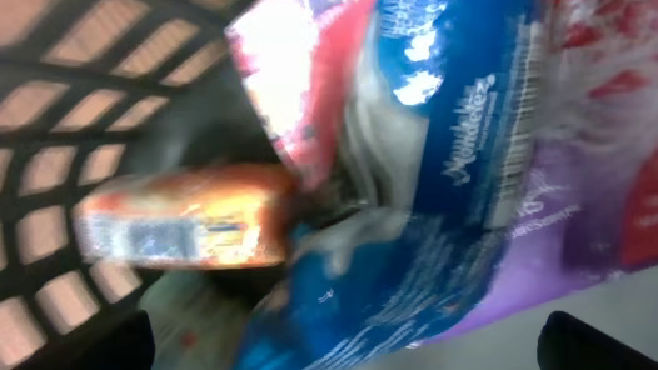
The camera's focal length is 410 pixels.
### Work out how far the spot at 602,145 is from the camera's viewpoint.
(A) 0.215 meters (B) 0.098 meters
(B) 0.098 meters

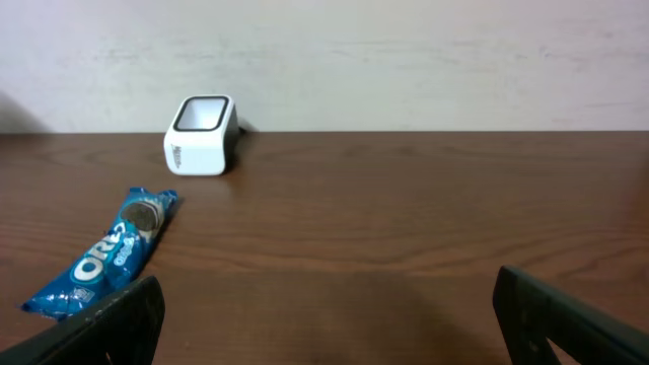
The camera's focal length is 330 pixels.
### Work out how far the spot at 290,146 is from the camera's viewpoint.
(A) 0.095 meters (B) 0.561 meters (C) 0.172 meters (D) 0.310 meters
(B) 0.561 meters

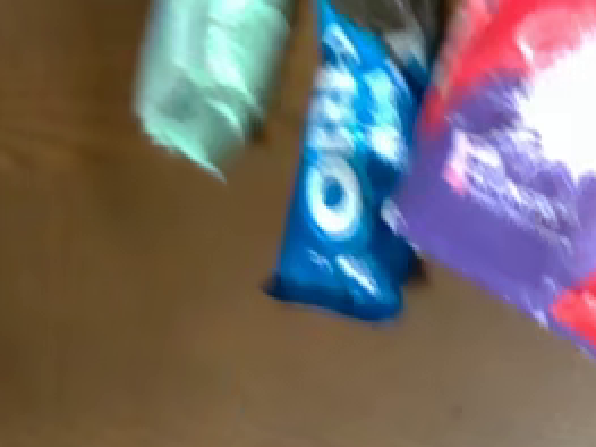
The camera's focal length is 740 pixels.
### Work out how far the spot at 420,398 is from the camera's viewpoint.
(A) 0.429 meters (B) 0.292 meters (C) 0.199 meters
(B) 0.292 meters

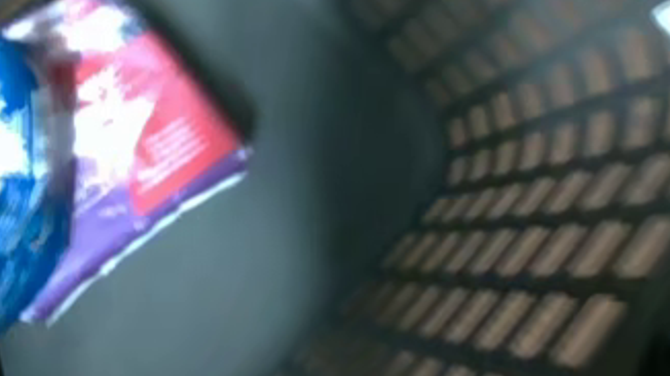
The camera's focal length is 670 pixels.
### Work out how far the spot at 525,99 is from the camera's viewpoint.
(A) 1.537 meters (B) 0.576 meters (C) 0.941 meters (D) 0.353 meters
(D) 0.353 meters

